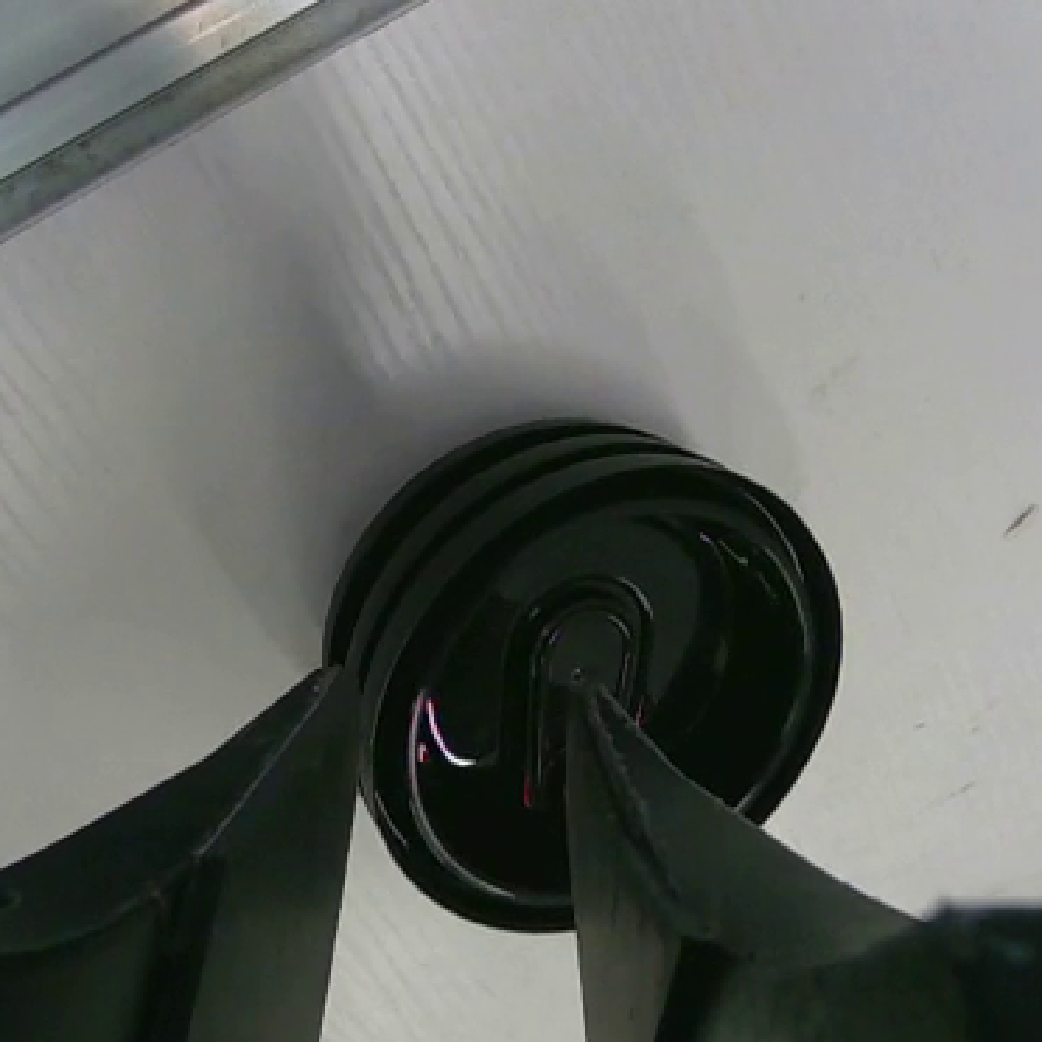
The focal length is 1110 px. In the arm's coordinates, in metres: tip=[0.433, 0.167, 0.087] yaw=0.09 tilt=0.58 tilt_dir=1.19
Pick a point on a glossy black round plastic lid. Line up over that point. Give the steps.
Glossy black round plastic lid: at (561, 553)
Where the gripper would land: (411, 608)
Offset right in the image ≈ 0.027 m
Offset up in the image ≈ 0.006 m
Image right, in the arm's axes = (cos(yaw), sin(yaw)) = (cos(0.09), sin(0.09)) = (0.996, 0.090)
Image up, in the arm's axes = (-sin(yaw), cos(yaw)) = (-0.090, 0.996)
Move = offset right × image right + offset up × image up = 0.027 × (0.996, 0.090) + 0.006 × (-0.090, 0.996) = (0.026, 0.008) m
Goal = tip + move = (0.433, 0.167) + (0.026, 0.008) = (0.459, 0.175) m
Length of the move = √(0.026² + 0.008²) = 0.027 m
Lined up before the move (within 0.02 m)? 0.027 ≥ 0.02, so no
